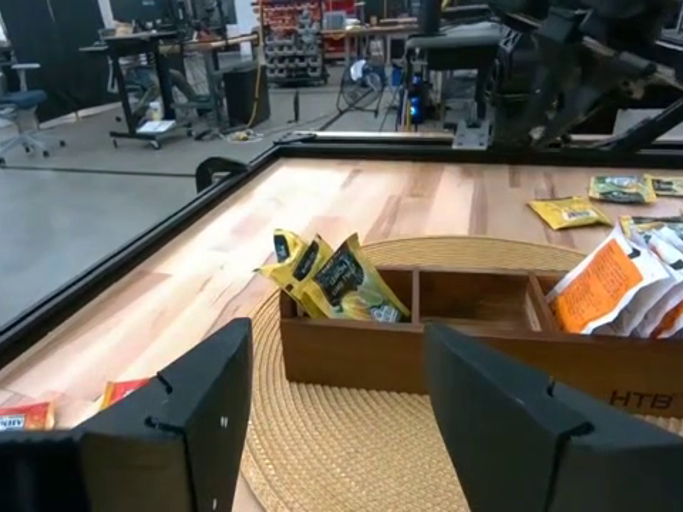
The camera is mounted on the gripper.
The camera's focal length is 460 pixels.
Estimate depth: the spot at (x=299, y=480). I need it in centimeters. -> 22 centimetres
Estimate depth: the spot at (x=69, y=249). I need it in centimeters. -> 237 centimetres
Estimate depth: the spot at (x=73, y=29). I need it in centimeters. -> 430 centimetres
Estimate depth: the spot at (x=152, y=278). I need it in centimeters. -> 40 centimetres
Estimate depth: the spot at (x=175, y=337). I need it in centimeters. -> 32 centimetres
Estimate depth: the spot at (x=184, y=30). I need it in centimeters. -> 392 centimetres
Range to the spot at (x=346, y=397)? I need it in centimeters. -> 27 centimetres
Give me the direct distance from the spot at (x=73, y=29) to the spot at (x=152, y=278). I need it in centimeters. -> 514 centimetres
